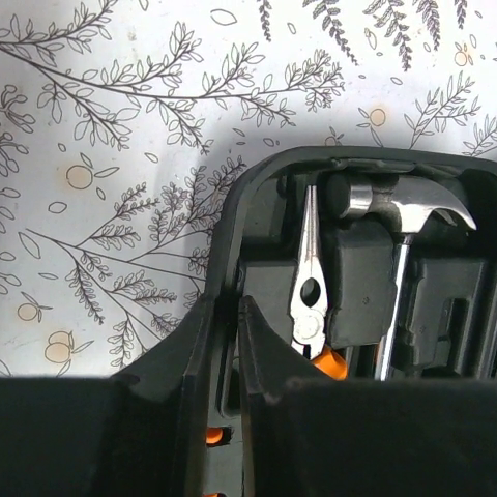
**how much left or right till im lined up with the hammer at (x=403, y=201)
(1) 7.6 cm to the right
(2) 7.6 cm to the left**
1

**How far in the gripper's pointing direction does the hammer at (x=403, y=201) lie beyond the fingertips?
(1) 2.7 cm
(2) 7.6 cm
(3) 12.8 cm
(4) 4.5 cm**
4

